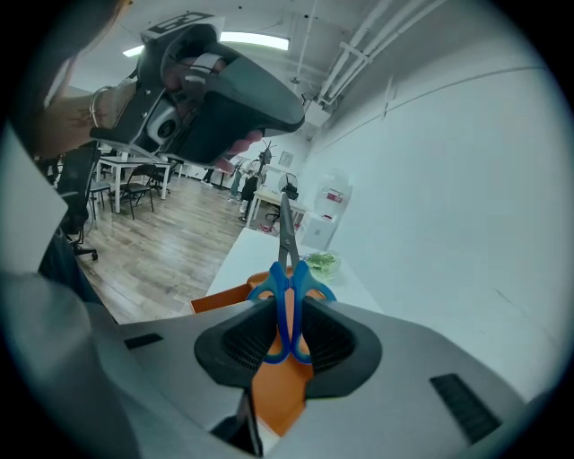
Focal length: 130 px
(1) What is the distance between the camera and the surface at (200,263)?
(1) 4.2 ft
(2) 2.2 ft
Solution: 1
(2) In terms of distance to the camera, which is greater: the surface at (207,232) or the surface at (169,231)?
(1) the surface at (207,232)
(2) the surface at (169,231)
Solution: 1
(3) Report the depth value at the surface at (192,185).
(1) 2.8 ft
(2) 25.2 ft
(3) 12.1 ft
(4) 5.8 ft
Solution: 3
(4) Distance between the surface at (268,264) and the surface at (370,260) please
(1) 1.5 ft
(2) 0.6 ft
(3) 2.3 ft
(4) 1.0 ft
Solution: 3
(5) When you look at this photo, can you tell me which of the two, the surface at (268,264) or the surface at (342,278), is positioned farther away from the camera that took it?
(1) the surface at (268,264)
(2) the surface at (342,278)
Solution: 2
